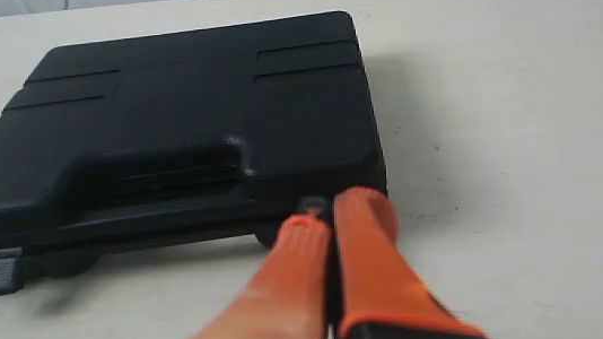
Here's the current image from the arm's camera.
1. By how much, and which way, is the case latch @ 0,270 off to the side of the gripper? Give it in cm. Leave out the unit. Count left as positive.
+19.4
2. Say the depth of the case latch @ 0,270. Give it in cm. Leave out the unit.
32.9
3. Vertically, in the tool's frame, how far is it from the tool tip's line to the case latch @ 0,270? Give it in cm. Leave out the unit. Positive means up.
-14.3
